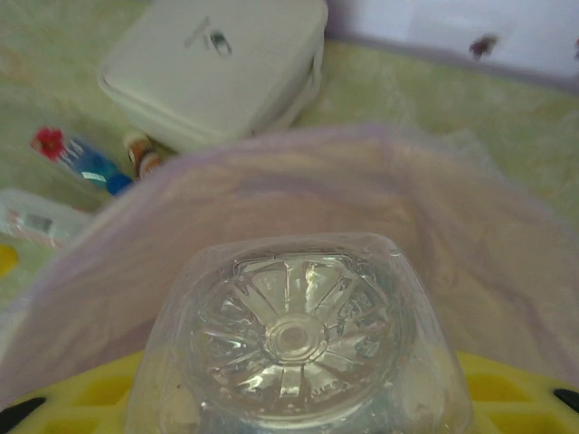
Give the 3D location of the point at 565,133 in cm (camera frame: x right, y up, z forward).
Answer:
(37.4, 11.5, 47.5)

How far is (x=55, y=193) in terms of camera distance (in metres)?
0.487

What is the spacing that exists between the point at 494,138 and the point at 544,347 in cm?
41.1

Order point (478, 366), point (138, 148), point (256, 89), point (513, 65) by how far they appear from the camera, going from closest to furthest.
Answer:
point (478, 366) < point (256, 89) < point (138, 148) < point (513, 65)

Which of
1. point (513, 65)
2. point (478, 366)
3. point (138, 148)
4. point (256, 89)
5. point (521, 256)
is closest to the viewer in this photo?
point (478, 366)

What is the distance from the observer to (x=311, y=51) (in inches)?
17.62

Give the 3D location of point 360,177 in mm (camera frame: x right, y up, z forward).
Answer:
(32, 19, 166)

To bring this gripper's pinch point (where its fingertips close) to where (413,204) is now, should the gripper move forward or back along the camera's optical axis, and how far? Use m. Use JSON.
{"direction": "forward", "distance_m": 0.067}

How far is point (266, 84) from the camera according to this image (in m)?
0.417

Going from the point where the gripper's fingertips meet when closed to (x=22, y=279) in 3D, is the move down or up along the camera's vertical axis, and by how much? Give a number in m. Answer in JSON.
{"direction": "down", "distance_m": 0.044}

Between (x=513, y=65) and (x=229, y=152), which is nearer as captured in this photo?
(x=229, y=152)

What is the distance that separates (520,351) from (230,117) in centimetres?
34.9

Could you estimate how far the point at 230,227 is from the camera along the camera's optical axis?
216 mm

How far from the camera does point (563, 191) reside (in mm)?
450

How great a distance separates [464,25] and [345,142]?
46.0cm

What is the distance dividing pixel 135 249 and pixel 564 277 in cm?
18.9

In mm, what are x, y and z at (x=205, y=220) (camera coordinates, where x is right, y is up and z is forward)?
(-48, -1, 198)

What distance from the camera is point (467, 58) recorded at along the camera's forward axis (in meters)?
0.523

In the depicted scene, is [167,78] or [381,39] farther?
[381,39]

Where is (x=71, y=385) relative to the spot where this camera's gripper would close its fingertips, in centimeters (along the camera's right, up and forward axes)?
(-4.5, 0.4, -2.5)

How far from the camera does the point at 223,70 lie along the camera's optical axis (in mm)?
428

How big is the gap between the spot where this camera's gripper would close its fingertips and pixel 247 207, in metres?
0.123

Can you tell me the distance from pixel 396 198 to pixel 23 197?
463 millimetres

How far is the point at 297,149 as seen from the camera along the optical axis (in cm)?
15.2

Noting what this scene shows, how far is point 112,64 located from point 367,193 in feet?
1.364

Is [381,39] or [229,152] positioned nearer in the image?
[229,152]

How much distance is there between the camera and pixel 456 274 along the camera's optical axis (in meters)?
0.166
